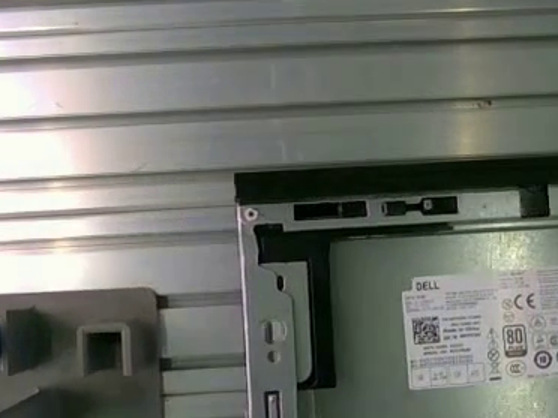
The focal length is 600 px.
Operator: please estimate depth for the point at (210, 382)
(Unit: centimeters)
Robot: 36.8 cm.
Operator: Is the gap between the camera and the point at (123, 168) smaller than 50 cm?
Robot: Yes.
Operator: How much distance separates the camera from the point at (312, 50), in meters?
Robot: 0.398 m.
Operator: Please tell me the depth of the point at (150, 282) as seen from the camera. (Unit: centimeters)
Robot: 37.3 cm.
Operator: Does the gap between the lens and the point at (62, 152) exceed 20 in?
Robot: No.
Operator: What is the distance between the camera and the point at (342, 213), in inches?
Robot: 8.5 in.
